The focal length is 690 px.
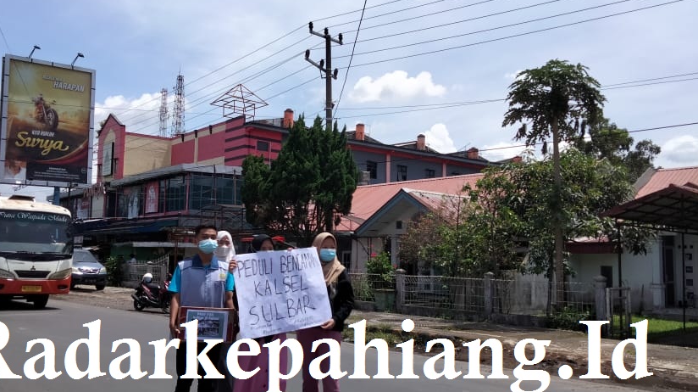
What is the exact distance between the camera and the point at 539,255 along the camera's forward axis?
1726 centimetres

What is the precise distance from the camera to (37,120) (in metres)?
30.2

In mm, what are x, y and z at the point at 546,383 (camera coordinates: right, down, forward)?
(2674, 2539, 9444)

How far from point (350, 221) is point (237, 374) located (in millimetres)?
21906

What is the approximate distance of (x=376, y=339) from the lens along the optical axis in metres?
12.8

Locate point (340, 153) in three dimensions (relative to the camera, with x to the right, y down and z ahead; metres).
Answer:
(-0.27, -1.44, 23.28)

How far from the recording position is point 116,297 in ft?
82.5

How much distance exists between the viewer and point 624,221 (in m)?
16.9

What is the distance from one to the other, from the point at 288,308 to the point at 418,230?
48.7 ft

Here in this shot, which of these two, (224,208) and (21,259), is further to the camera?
(224,208)

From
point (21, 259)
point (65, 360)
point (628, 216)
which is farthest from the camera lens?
point (21, 259)

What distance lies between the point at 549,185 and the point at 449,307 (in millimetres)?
3965

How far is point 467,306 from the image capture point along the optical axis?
675 inches

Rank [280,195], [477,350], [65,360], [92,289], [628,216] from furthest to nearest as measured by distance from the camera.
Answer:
[92,289], [280,195], [628,216], [477,350], [65,360]

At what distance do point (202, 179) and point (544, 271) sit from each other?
71.3 feet

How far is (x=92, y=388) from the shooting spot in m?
8.01

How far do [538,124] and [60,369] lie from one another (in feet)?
36.7

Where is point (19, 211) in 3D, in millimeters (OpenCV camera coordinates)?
(-8659, 412, 18016)

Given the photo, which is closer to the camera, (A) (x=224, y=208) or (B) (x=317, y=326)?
(B) (x=317, y=326)

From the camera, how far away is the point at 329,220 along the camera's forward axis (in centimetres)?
2269

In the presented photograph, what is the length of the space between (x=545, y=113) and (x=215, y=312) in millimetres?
11444

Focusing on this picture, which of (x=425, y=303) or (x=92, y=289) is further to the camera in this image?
(x=92, y=289)

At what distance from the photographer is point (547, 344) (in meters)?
12.7
